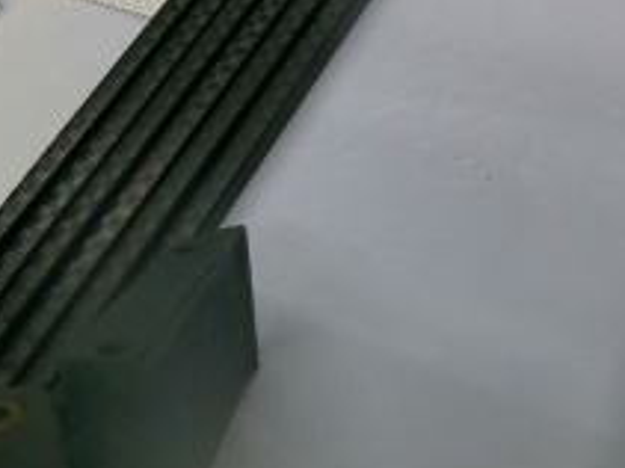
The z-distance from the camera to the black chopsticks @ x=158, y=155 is 12.4 centimetres.
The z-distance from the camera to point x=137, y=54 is 13.6 centimetres.
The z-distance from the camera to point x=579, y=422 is 9.4 centimetres.
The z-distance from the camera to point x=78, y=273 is 11.6 centimetres.
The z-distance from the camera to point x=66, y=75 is 14.3 centimetres.
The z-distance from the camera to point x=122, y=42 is 14.5 centimetres.
